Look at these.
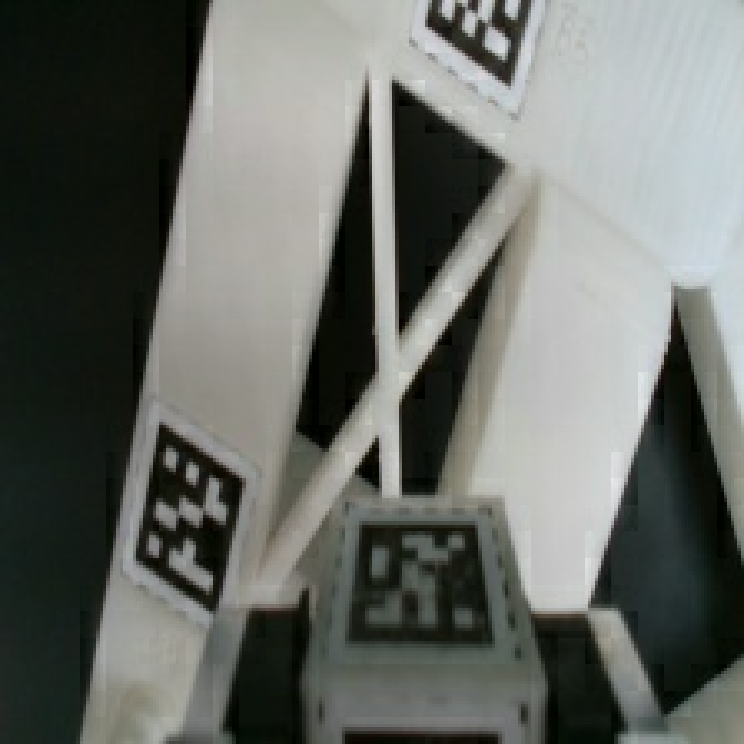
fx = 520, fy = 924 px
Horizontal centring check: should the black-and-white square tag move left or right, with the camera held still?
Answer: right
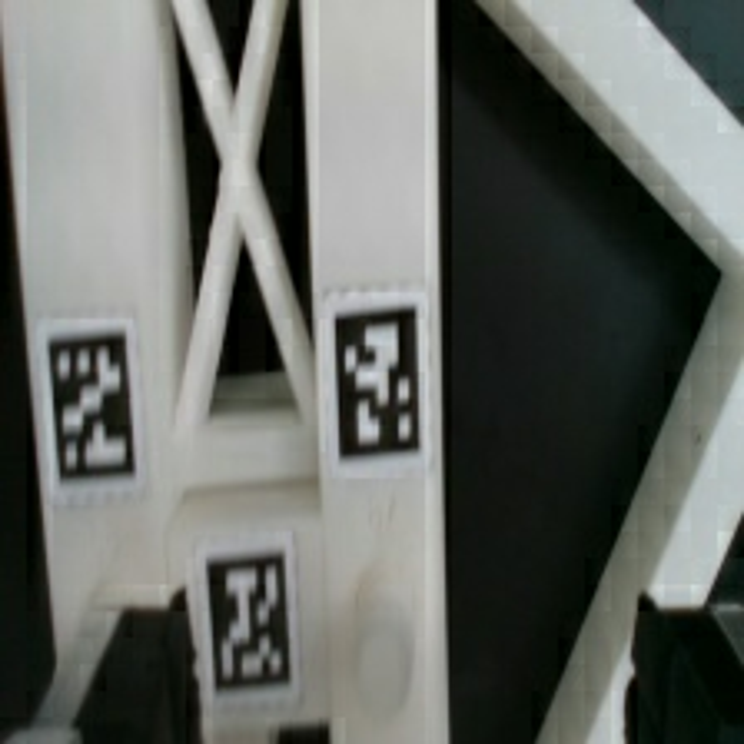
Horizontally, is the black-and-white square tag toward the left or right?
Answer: left
